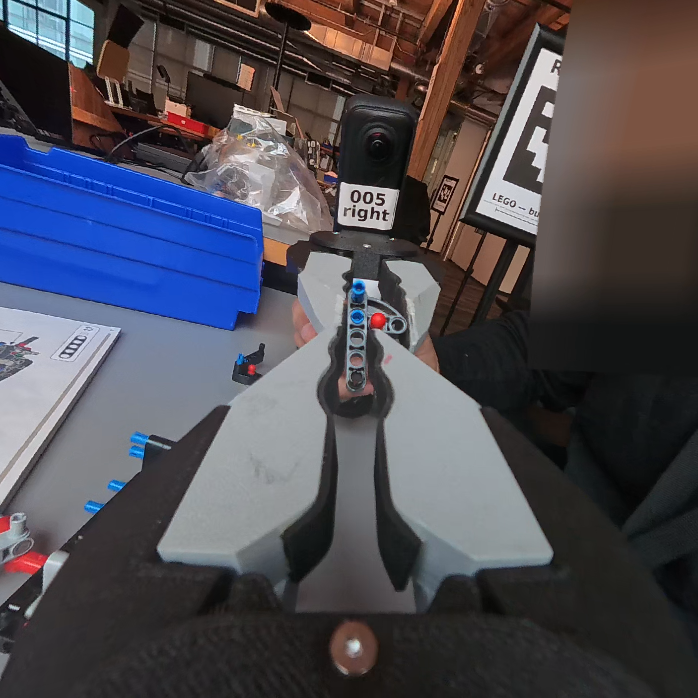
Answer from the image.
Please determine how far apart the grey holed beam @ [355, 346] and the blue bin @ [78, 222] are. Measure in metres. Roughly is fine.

0.33 m

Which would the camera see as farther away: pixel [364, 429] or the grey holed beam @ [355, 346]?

pixel [364, 429]

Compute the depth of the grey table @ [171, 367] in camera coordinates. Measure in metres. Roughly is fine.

0.32 m

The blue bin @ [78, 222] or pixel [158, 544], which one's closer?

pixel [158, 544]

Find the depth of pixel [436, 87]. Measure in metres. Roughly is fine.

3.43 m

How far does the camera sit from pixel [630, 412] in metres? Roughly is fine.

0.27 m

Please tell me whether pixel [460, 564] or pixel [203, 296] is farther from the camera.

pixel [203, 296]

